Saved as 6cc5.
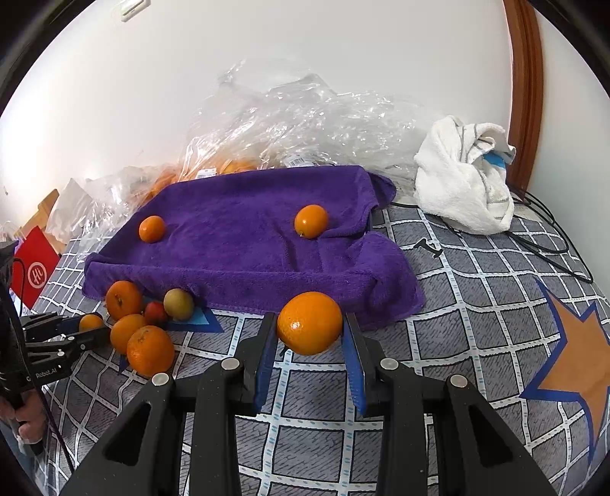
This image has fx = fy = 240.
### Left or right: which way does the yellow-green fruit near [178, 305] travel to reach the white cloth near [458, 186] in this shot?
Right.

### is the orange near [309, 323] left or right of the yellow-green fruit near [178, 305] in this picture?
Right.

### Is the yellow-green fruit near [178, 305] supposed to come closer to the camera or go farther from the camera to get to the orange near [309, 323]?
Closer.

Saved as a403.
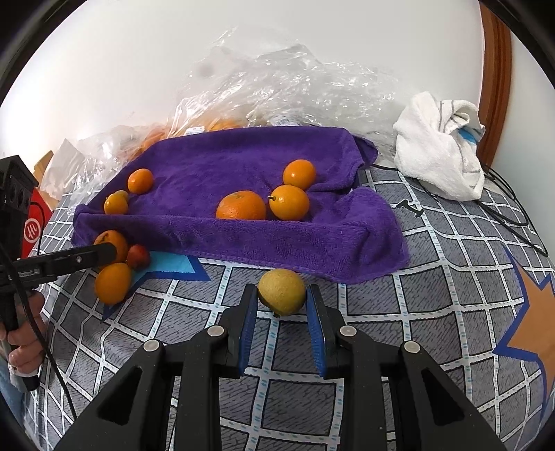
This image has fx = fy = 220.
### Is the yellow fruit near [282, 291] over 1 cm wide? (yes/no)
Yes.

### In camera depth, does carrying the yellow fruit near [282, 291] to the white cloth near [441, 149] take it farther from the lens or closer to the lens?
Farther.

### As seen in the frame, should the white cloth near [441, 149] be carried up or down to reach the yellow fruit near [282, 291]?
Down.

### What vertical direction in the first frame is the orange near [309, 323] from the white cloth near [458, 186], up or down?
Down.

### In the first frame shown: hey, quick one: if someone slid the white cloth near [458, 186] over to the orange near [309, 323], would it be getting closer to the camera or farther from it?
Closer.

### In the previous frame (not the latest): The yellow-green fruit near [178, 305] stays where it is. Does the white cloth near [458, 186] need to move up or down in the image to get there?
Down.

